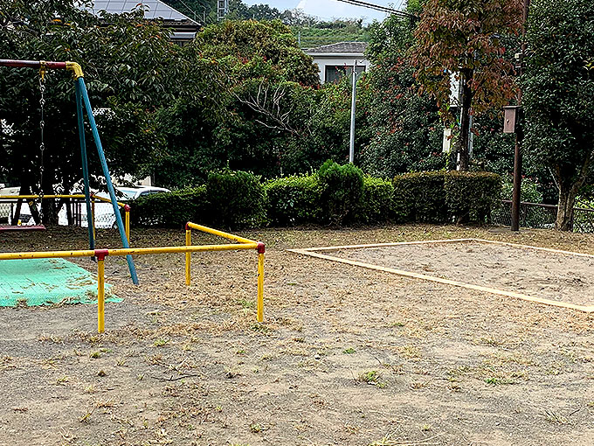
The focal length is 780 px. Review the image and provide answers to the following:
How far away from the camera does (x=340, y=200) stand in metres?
16.4

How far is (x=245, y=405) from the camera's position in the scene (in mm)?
5187

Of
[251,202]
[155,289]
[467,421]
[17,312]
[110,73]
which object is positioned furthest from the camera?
[251,202]

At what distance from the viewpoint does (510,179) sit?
21396 mm

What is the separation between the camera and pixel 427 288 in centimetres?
980

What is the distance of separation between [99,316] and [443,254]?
24.2 ft

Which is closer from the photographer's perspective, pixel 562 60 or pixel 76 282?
pixel 76 282

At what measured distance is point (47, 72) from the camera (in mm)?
11885

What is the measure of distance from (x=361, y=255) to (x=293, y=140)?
51.4 ft

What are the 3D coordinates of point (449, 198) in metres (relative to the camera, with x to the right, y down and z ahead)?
(3.29, -0.53, 17.42)

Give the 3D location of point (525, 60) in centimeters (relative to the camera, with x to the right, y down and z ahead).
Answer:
(451, -323, 1605)

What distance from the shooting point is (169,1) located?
2263 inches

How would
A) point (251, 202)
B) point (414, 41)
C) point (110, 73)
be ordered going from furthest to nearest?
point (414, 41) → point (251, 202) → point (110, 73)

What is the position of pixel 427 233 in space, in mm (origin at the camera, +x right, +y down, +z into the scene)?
(2614, 201, 16146)

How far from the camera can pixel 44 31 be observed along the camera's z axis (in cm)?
1267

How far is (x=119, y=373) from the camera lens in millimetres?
5715

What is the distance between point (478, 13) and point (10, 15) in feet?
31.4

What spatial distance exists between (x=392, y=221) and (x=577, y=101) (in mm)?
4511

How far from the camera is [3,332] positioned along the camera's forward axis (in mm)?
6770

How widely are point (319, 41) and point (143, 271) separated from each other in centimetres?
6069

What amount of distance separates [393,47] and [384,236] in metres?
11.6

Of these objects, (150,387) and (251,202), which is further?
(251,202)

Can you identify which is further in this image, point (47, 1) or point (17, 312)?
point (47, 1)
